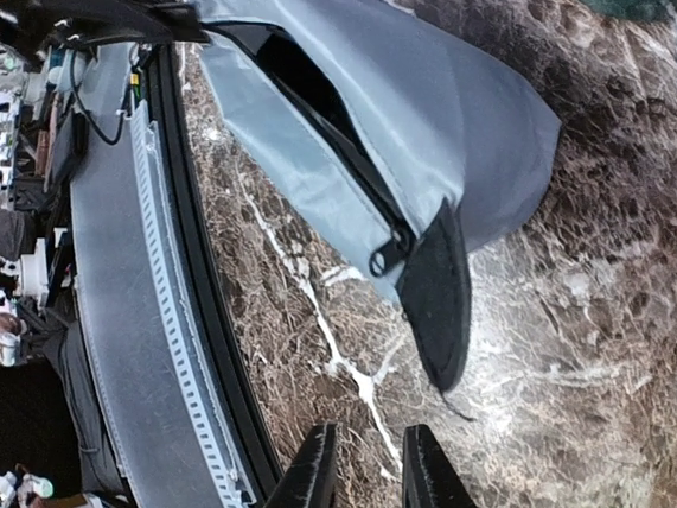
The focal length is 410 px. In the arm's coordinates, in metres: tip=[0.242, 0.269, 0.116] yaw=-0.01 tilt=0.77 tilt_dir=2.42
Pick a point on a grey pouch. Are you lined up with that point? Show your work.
Grey pouch: pixel (401, 139)
Where the gripper would land if lowered straight down: (502, 351)
Offset right in the image ≈ 0.005 m (measured in the arm's xy plane; from this camera angle, the point appears left of the landing spot)
Offset up in the image ≈ 0.076 m
Image right, in the arm's axes = (cos(yaw), sin(yaw)) = (cos(-0.01), sin(-0.01)) = (1.000, -0.010)
Image up, in the arm's axes = (-sin(yaw), cos(yaw)) = (0.010, 1.000)
Move = offset right * image right + offset up * image up = 0.005 * (1.000, -0.010) + 0.076 * (0.010, 1.000) = (0.006, 0.076) m
New position = tip + move = (0.242, 0.269) + (0.006, 0.076) = (0.248, 0.345) m
Distance to move = sqrt(0.006^2 + 0.076^2) = 0.076 m
Lined up (within 0.02 m)? 0.076 >= 0.02, so no
